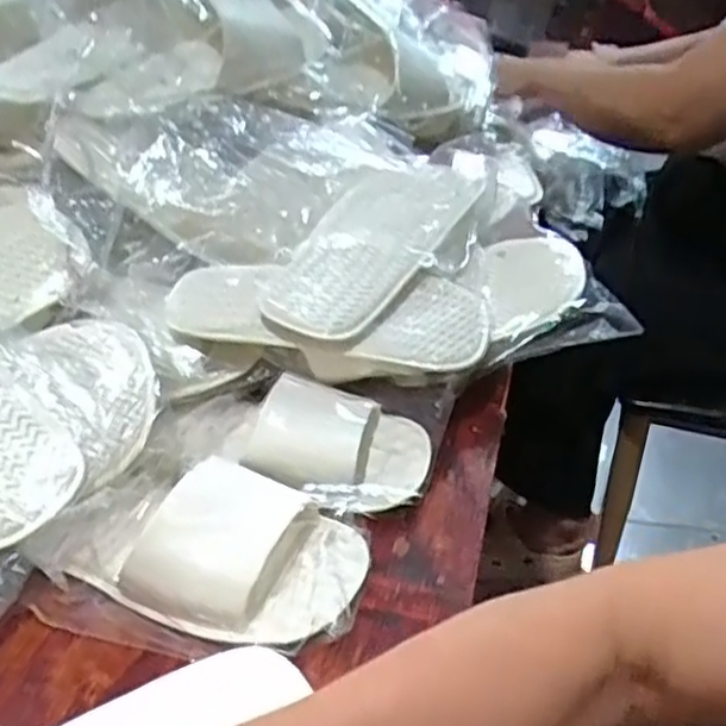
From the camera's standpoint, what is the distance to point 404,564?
1.495 feet

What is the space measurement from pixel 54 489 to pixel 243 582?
4.75 inches

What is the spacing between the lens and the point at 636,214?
3.482 ft

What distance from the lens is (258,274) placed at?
0.557 meters

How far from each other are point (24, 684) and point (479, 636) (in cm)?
24.2

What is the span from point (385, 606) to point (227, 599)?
0.088m

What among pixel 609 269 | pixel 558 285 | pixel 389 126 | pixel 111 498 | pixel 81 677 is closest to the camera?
pixel 81 677

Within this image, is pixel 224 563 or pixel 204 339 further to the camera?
pixel 204 339

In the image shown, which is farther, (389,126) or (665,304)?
(665,304)

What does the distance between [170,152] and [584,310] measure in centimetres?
32.4

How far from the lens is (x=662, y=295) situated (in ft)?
3.339

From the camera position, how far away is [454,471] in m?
0.519

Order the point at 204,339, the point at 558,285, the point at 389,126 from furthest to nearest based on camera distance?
the point at 389,126 > the point at 558,285 > the point at 204,339

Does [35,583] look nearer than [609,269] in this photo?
Yes

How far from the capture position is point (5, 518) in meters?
0.422

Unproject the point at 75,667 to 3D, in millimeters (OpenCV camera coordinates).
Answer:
(-152, 160, 408)

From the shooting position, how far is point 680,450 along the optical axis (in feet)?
4.675

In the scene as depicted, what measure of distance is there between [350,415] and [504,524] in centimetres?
81.3

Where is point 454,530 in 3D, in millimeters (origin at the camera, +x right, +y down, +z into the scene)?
(56, 103, 478)

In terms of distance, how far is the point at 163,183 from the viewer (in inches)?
22.07

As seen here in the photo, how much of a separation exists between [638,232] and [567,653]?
0.783 meters

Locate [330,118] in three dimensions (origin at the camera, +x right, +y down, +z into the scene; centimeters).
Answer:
(-2.8, -21.0, 66.3)

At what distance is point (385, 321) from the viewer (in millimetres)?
529
